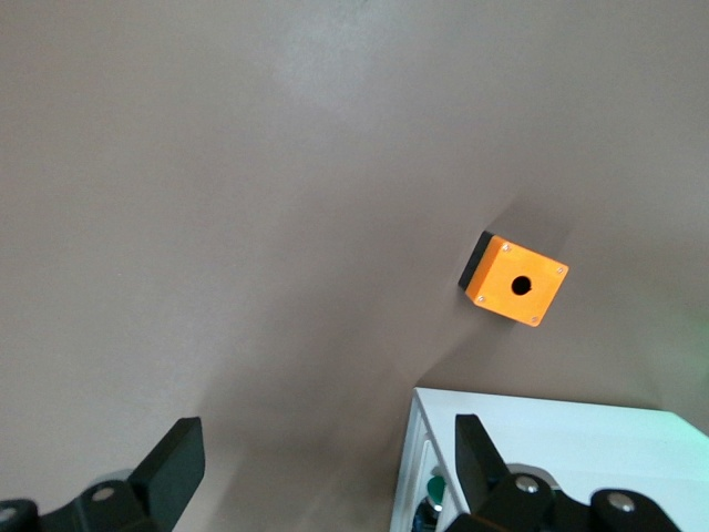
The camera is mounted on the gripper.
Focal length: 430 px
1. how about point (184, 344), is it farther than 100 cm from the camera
No.
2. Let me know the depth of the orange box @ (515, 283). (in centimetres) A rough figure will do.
45 cm.
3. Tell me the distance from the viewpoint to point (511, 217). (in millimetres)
485 mm.
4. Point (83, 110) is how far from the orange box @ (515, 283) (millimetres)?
478 mm.
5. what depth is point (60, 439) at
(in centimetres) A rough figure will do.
53 cm.
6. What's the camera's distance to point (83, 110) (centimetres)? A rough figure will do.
43 cm.
